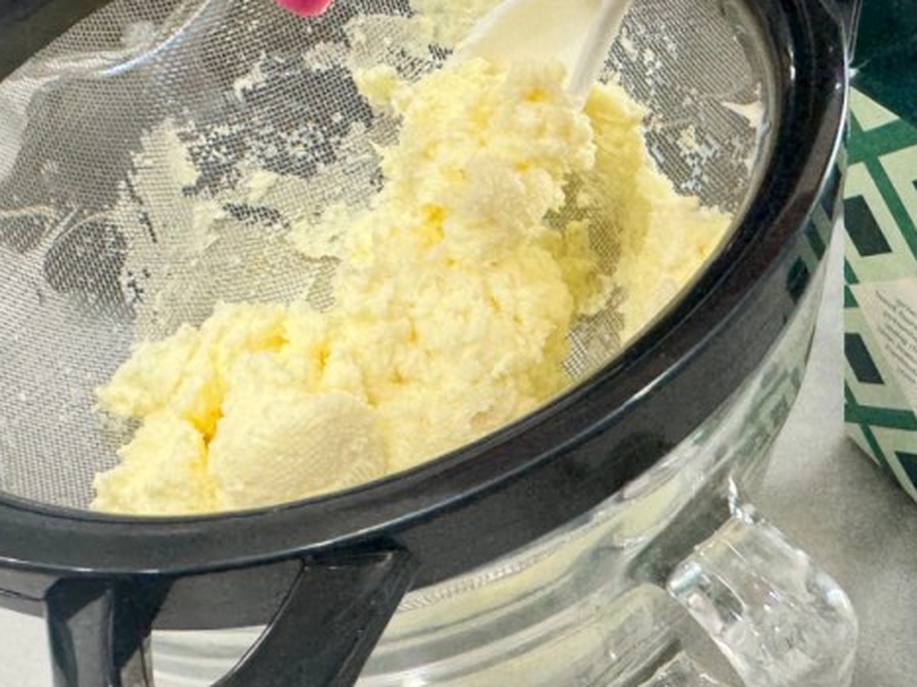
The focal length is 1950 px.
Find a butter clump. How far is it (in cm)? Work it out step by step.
Location: (418, 296)
Edges: (99, 508), (642, 124)
Apparent size = √((642 - 99)² + (508 - 124)²) = 665 px
Physical size ≈ 13.2 cm
Depth = focal length · physical size / apparent size = 1950 · 13.2 / 665 = 38.7 cm
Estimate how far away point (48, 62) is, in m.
0.406
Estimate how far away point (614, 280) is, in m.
0.409
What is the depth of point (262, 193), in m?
0.444
